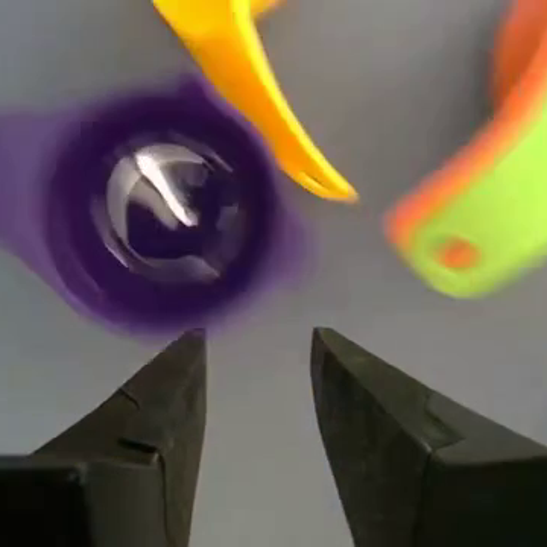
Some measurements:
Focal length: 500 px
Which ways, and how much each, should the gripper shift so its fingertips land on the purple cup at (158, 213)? Roughly 3.7 cm to the left, 0.9 cm up and 9.9 cm forward.
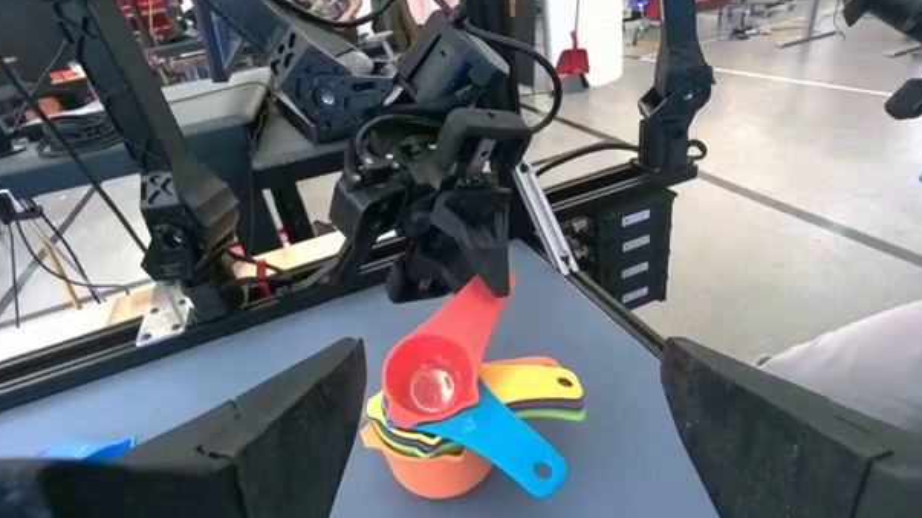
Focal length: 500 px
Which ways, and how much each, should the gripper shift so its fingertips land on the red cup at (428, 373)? Roughly 3.8 cm to the left, 11.4 cm down and 18.0 cm forward.
